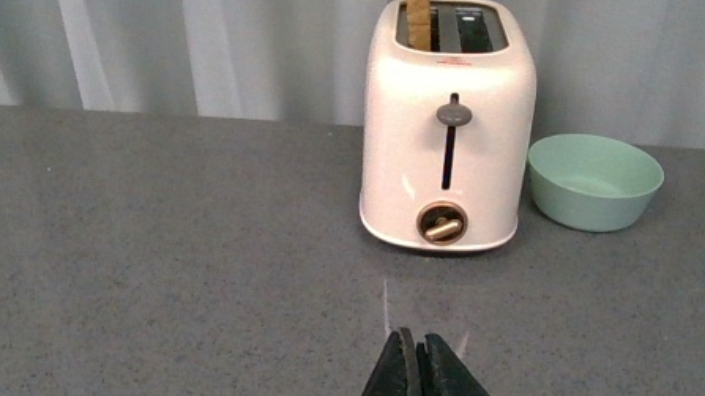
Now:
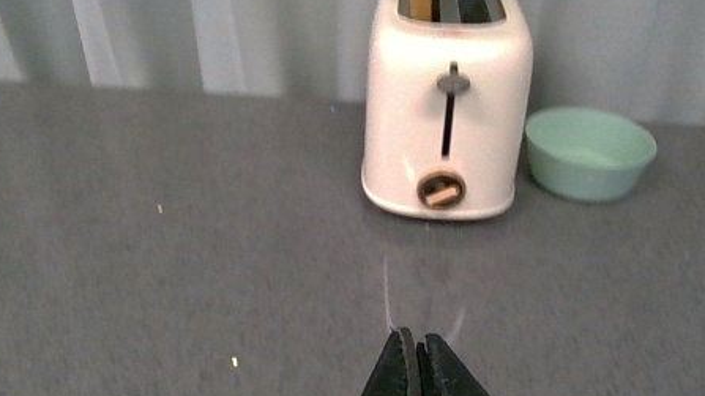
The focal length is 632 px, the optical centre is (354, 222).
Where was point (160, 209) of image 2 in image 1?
[150, 241]
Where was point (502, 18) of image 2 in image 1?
[503, 44]
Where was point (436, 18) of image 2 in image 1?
[435, 44]
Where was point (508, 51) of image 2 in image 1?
[510, 79]
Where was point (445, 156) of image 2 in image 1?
[446, 189]
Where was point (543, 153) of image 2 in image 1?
[547, 181]
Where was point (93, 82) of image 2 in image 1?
[85, 107]
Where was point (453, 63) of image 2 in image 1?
[454, 93]
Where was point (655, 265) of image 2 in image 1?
[665, 300]
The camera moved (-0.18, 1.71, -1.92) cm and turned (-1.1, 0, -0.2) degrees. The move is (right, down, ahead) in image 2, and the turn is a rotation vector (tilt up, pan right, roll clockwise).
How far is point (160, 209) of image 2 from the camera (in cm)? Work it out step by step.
Same point in image 1: (150, 241)
Lens distortion: small
Corrected for the turn = (150, 241) rotated by (1.1, 0, 0.2) degrees = (150, 228)
Parallax in y = 228 - 209 = 19 px
Pixels from centre = 228 - 222 = 6 px
Depth = (focal length · move down - pixels from centre · move ahead) / parallax = (632 · 1.71 - 6 · (-1.92)) / 19 = (1080.72 - (-11.52)) / 19 = 1092.24 / 19 = 57.5 cm
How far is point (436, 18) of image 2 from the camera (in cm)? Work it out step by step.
Same point in image 1: (435, 44)
Lens distortion: small
Corrected for the turn = (435, 44) rotated by (1.1, 0, 0.2) degrees = (436, 31)
Parallax in y = 31 - 18 = 13 px
Pixels from centre = 31 - 222 = -191 px
Depth = (focal length · move down - pixels from centre · move ahead) / parallax = (632 · 1.71 - (-191) · (-1.92)) / 13 = (1080.72 - 366.72) / 13 = 714 / 13 = 54.9 cm
